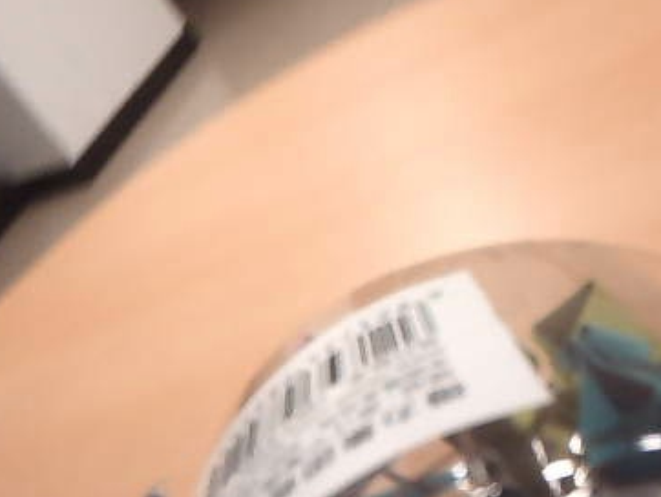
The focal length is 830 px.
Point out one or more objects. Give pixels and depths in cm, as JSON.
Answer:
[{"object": "white label", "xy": [358, 391], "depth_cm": 8.6}, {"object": "clip jar", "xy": [514, 463], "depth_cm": 7.4}]

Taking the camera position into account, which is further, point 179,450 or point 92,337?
point 92,337

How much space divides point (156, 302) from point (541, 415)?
18.08 inches

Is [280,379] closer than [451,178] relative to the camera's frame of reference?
Yes

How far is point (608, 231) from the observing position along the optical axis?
1.163ft

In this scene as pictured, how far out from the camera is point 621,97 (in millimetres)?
415

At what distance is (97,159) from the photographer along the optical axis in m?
3.034

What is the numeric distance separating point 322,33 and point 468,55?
2407 mm

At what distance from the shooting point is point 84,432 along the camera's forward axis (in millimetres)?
454

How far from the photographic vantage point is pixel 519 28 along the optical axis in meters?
0.518

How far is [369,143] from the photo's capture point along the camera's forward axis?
51.4 centimetres

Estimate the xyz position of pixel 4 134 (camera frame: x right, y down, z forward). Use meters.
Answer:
(-1.213, -0.423, 2.980)

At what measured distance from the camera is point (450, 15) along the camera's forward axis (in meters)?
0.584

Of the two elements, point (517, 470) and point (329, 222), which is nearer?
point (517, 470)

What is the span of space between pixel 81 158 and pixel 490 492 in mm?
3072

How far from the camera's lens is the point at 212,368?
433mm

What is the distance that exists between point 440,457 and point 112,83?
3234 millimetres

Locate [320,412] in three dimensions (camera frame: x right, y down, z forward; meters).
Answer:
(-0.001, 0.017, 0.086)
